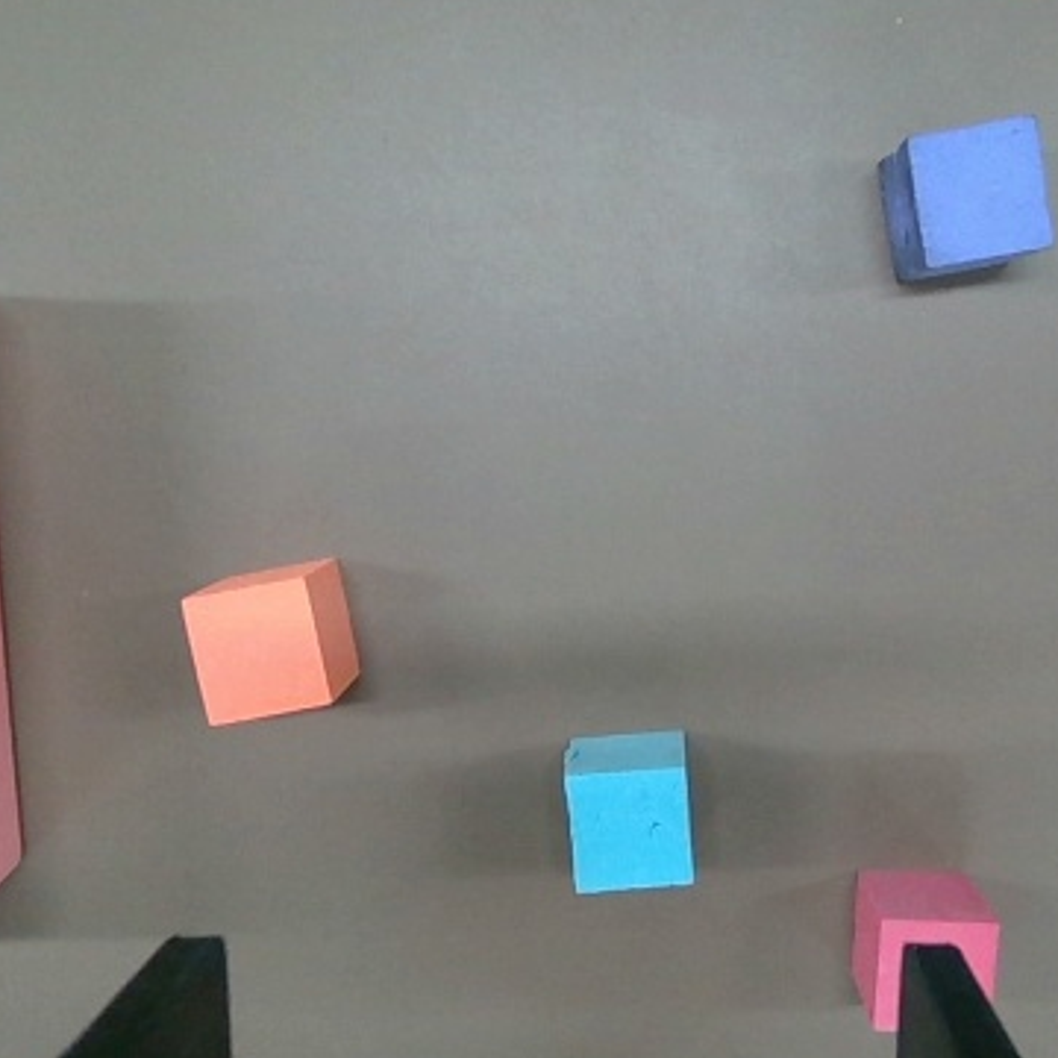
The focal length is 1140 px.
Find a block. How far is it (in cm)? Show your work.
Pixel: (268, 630)
Edge pixels: (195, 658), (350, 627)
Span in pixels = sqrt((350 - 195)^2 + (658 - 627)^2) = 158 px
Actual span: about 7.5 cm
Depth = focal length * actual span / span in pixels = 1140 * 7.5 / 158 = 54.1 cm
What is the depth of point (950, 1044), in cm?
12.4
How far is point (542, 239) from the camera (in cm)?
56.6
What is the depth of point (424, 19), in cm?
55.2
